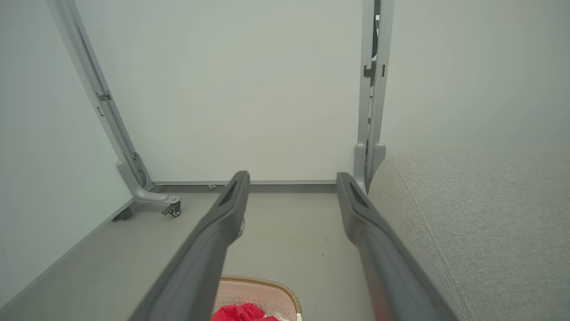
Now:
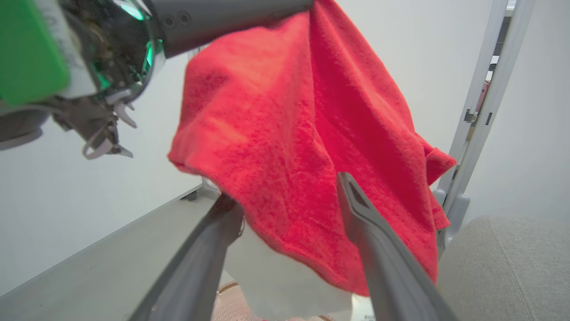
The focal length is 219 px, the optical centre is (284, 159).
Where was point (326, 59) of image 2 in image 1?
moved
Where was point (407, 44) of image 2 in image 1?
[300, 13]
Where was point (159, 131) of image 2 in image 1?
[60, 152]
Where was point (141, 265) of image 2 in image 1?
[83, 301]
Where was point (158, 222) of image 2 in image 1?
[93, 252]
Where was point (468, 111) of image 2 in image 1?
[365, 67]
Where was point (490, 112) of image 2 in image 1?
[383, 64]
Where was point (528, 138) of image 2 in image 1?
[417, 81]
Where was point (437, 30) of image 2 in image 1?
out of view
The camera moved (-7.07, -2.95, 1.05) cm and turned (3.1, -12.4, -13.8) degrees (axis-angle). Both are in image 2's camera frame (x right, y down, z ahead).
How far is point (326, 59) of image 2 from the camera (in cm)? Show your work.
In image 1: it moved, so can't triangulate
Depth by eye ≈ 12.2 cm
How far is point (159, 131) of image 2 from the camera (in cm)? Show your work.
In image 1: (60, 152)
Lens distortion: too large to triangulate
Depth by eye ≈ 78.7 cm
